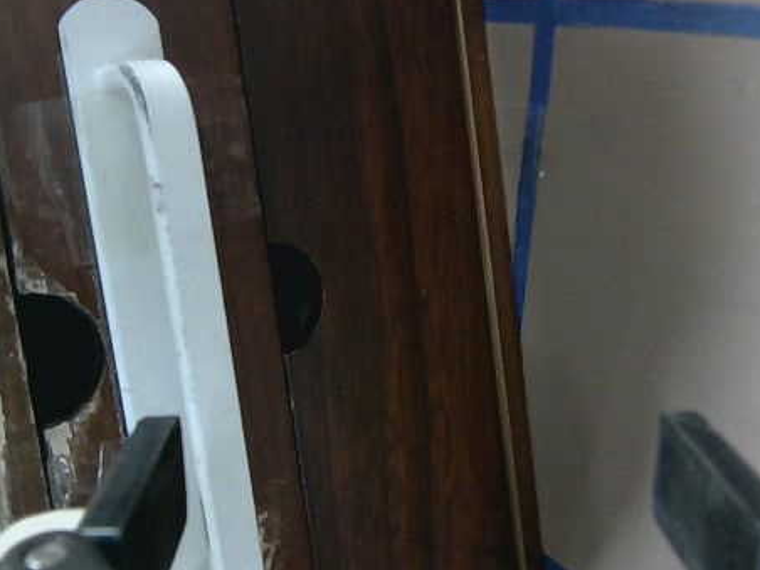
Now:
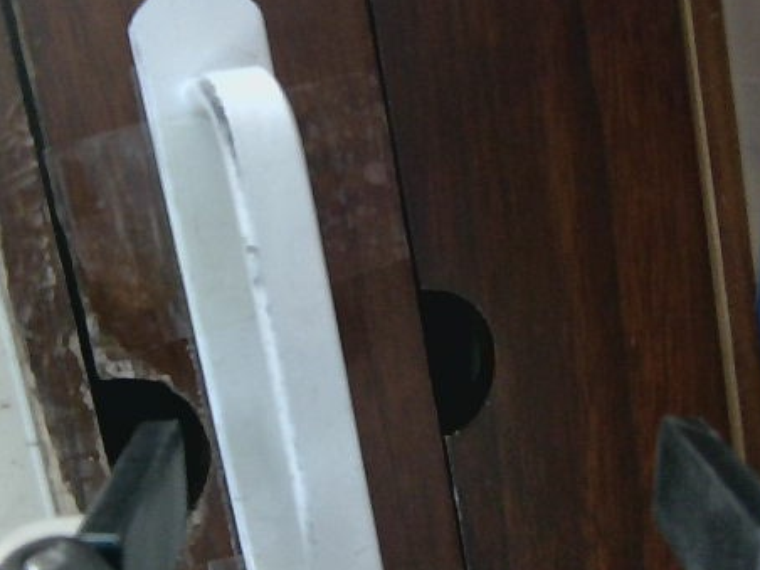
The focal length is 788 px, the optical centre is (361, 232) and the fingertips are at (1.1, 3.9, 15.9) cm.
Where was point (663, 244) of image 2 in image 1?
[446, 221]
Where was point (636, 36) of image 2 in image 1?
[428, 67]
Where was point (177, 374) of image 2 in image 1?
[81, 292]
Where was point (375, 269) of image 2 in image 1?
[236, 223]
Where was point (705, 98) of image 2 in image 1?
[476, 116]
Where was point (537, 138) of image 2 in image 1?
[356, 135]
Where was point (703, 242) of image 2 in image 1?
[474, 222]
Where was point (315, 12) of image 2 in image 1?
[196, 27]
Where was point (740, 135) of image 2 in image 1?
[499, 144]
